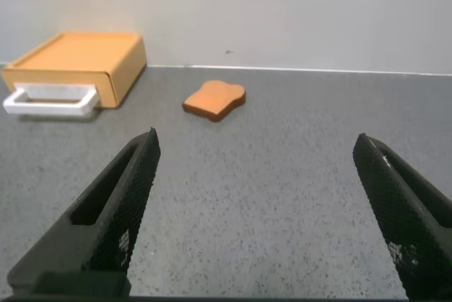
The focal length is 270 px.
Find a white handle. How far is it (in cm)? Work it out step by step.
Position in the image: (30, 91)
Endpoints: (7, 98), (98, 101)
Apparent span = √((98 − 7)² + (101 − 98)²) = 91 px
True span ≈ 15.4 cm
Distance from the camera = focal length × true span ÷ apparent span = 270 × 15.4 ÷ 91 = 45.7 cm
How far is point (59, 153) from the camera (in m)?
0.429
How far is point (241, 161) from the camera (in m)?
0.423
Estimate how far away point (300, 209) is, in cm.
35.5
